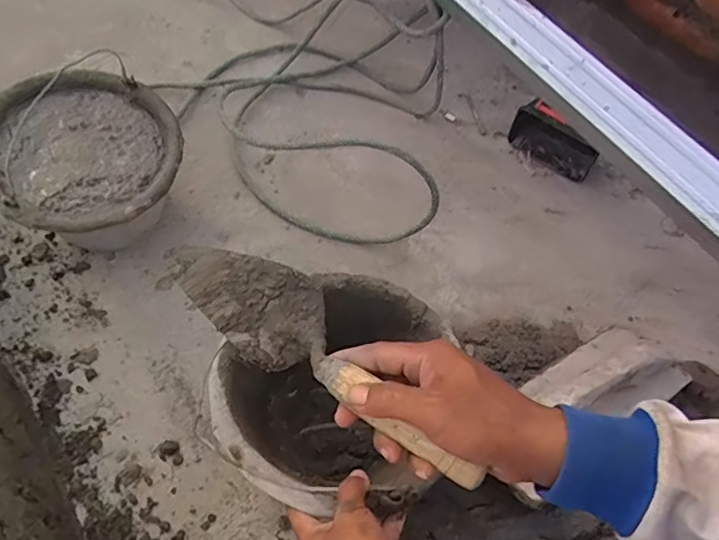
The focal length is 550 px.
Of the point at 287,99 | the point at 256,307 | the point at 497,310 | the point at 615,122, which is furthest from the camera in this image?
the point at 287,99

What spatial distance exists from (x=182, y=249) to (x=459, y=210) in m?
0.510

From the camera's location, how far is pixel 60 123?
719 millimetres

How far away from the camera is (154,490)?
0.649 metres

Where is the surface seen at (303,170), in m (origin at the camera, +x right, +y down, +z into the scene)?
(-0.089, -0.158, 0.873)

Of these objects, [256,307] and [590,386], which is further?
[590,386]

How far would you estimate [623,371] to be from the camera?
2.071 feet

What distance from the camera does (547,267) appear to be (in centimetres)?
82.7

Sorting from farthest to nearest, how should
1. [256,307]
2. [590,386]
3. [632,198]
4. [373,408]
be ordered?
[632,198]
[590,386]
[256,307]
[373,408]

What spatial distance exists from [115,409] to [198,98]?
1.718 ft

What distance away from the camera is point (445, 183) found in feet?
2.855

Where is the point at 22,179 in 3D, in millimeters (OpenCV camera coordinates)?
(-419, -112, 682)

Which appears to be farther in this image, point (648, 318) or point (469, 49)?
point (469, 49)

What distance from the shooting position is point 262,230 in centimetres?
81.4

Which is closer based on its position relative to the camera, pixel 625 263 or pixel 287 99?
pixel 625 263

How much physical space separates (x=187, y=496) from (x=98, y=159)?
431 millimetres

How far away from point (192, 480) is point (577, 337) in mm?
532

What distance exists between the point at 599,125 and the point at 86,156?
0.639 metres

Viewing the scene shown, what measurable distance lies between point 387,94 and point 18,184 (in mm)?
576

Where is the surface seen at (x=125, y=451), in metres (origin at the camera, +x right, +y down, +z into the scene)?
(-0.285, 0.221, 0.669)

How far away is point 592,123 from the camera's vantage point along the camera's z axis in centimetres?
66.5

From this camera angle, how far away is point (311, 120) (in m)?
0.919

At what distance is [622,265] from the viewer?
2.687 feet
